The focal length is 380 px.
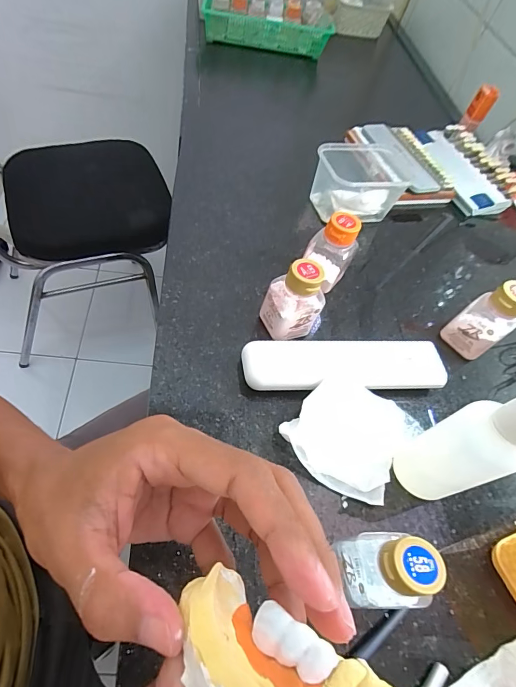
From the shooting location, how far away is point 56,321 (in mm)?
1330

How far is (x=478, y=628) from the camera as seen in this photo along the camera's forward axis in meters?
0.266

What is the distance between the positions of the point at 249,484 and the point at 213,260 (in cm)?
33.5

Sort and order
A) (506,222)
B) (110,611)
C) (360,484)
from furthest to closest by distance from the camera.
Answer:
(506,222)
(360,484)
(110,611)

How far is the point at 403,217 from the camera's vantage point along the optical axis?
564mm

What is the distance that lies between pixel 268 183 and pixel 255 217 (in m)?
0.078

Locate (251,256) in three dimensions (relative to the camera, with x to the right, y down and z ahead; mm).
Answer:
(-15, -92, 438)

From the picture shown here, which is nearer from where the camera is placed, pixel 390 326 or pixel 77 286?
pixel 390 326

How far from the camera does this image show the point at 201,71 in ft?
2.838

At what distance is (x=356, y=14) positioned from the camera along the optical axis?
1075mm

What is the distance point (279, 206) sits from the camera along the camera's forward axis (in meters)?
0.516

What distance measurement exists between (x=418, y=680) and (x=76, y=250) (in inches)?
36.56

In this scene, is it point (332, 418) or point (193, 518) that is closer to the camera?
point (193, 518)

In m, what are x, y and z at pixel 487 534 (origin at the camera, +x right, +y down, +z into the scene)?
(0.171, 0.151, 0.311)

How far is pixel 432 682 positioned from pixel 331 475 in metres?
0.136

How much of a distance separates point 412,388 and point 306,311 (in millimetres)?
120

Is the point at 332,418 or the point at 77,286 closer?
the point at 332,418

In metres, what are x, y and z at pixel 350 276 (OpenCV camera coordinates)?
(0.092, -0.068, 0.446)

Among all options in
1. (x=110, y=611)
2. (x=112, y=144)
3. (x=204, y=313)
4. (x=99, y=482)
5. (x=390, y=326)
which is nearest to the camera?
(x=110, y=611)

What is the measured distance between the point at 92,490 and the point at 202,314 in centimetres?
25.3

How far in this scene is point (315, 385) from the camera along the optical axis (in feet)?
1.089

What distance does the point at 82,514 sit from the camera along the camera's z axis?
0.429ft

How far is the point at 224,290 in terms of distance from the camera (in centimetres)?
40.2
